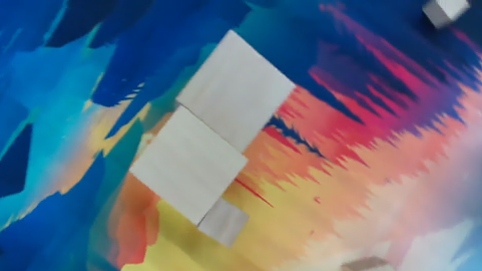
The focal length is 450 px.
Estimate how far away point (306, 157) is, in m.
0.378
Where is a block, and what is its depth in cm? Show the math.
Location: (236, 89)
Opposite edges: (208, 125), (263, 58)
Size in the image = sqrt((263 - 208)^2 + (125 - 58)^2) = 87 px
Actual size ≈ 5.9 cm
Depth = focal length * actual size / size in the image = 450 * 5.9 / 87 = 30.5 cm
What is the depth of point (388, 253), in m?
0.385
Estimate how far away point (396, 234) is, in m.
0.385
